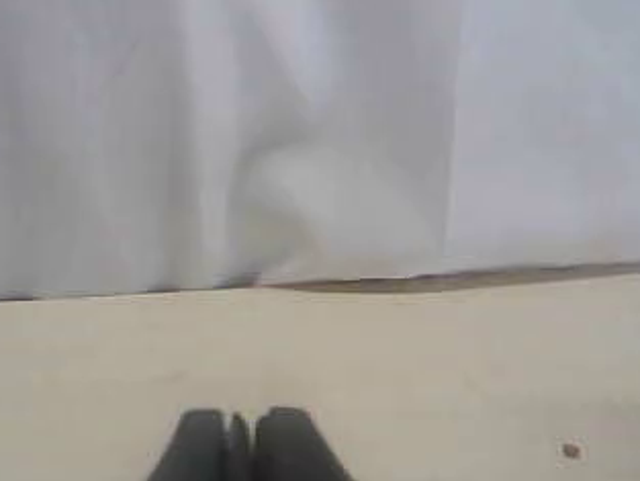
Compute the depth of the point at (x=544, y=277) in camera coordinates. (in cm) Just the number.
Answer: 74.4
Distance from camera: which is greater, the point at (x=409, y=471) or the point at (x=291, y=318)?
Answer: point at (x=291, y=318)
What's the distance from my viewpoint to the point at (x=180, y=209) in cm? Just the number.
Answer: 69.7
distance from the point at (x=409, y=471) to the point at (x=43, y=164) in cm? Just the number.
Answer: 32.7
